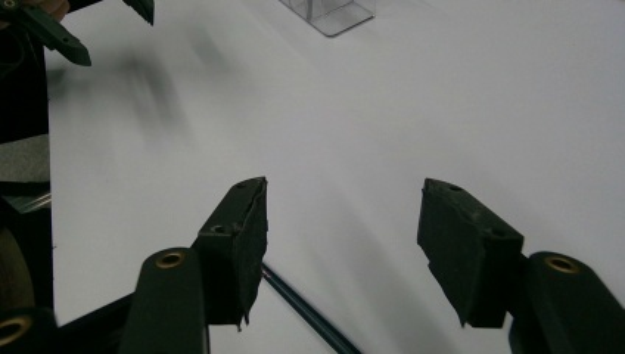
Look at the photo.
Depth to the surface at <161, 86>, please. 32.9 cm
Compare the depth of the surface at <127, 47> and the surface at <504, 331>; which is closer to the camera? the surface at <504, 331>
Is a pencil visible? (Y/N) Y
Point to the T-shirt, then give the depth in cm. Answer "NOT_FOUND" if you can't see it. NOT_FOUND
